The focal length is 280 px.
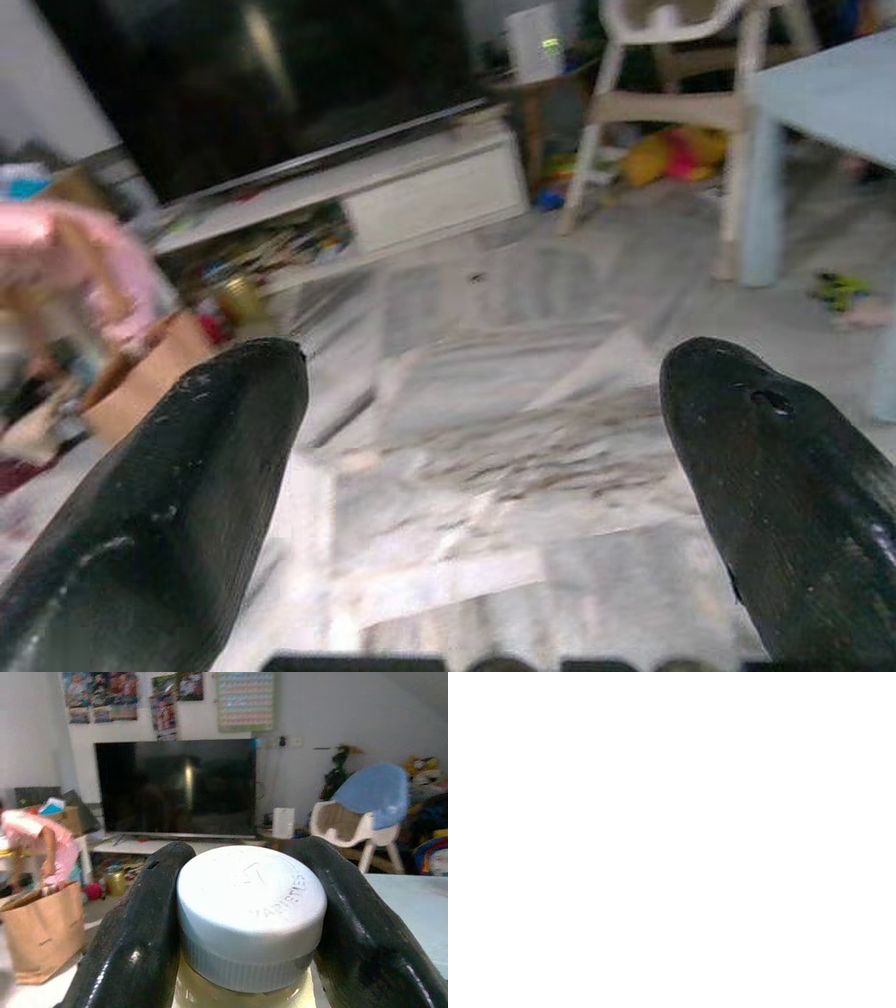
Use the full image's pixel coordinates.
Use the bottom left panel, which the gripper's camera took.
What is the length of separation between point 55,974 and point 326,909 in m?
1.40

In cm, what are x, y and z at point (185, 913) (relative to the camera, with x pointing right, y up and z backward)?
(-0.8, -1.7, -6.1)

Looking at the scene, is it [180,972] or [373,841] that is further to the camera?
[373,841]

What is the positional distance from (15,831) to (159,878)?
1548 mm

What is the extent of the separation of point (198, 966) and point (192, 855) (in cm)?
3.9

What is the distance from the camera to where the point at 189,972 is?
0.07m

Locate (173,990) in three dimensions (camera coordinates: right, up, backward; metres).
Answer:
(-0.012, -0.035, -0.064)

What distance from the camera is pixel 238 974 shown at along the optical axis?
65mm

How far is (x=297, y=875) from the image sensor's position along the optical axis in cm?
7.2

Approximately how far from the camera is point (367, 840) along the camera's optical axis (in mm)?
1230

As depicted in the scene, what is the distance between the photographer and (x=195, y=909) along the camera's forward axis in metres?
0.06

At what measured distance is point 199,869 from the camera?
73mm

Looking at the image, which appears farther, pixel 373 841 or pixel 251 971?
pixel 373 841

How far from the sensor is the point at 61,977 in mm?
1139

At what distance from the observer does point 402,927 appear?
6.1cm

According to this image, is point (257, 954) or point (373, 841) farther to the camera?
point (373, 841)

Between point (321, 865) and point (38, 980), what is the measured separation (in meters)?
1.39

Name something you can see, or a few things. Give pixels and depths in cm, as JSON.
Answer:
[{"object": "jar", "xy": [248, 931], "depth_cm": 5.9}]
